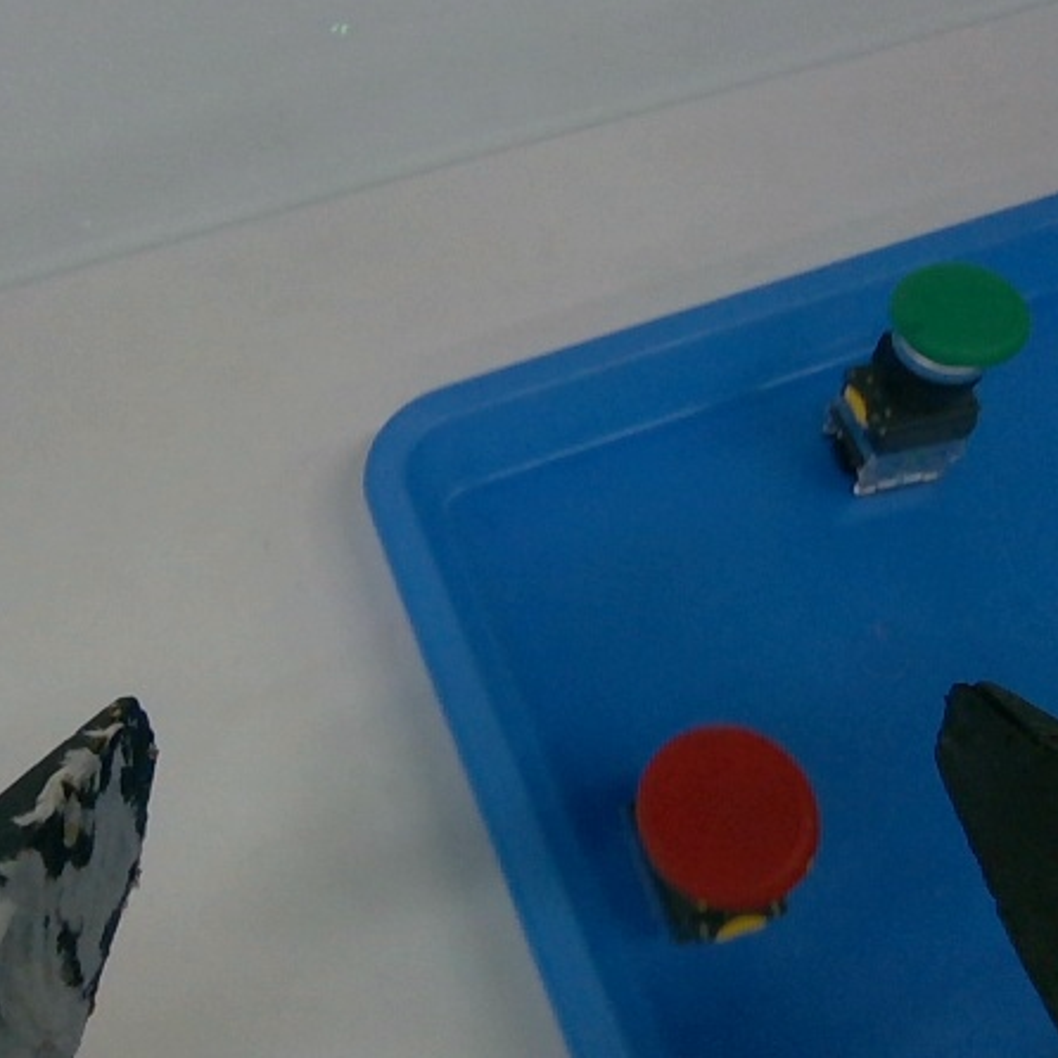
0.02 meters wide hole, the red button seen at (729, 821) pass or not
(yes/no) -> no
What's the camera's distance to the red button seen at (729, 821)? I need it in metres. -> 0.205
